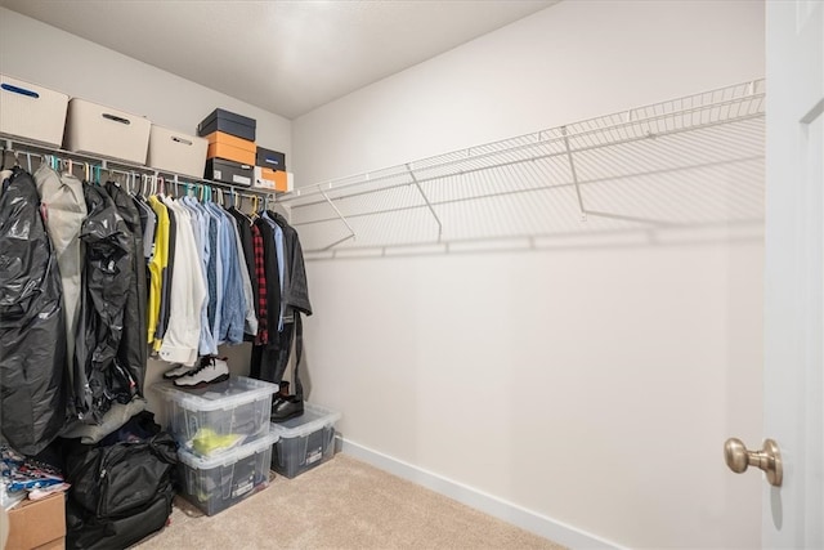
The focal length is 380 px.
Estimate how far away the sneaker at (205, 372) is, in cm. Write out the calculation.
Opposite edges: (173, 381), (229, 368)
Real size across the line of sight ≈ 34.7 cm
Size in pixels = √((229 - 173)² + (381 - 368)²) = 57 px
Distance from the camera = focal length · real size / size in pixels = 380 · 34.7 / 57 = 231.3 cm
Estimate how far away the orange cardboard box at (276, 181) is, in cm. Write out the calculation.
Opposite edges: (254, 176), (293, 183)
Real size across the line of sight ≈ 27.6 cm
Size in pixels = √((293 - 254)² + (183 - 176)²) = 40 px
Distance from the camera = focal length · real size / size in pixels = 380 · 27.6 / 40 = 262.2 cm
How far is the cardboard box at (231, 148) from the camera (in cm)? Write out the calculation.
Opposite edges: (205, 138), (256, 147)
Real size across the line of sight ≈ 32.4 cm
Size in pixels = √((256 - 205)² + (147 - 138)²) = 52 px
Distance from the camera = focal length · real size / size in pixels = 380 · 32.4 / 52 = 236.8 cm
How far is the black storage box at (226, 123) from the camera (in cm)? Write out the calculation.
Opposite edges: (197, 125), (256, 131)
Real size across the line of sight ≈ 37.2 cm
Size in pixels = √((256 - 197)² + (131 - 125)²) = 59 px
Distance from the camera = focal length · real size / size in pixels = 380 · 37.2 / 59 = 239.6 cm
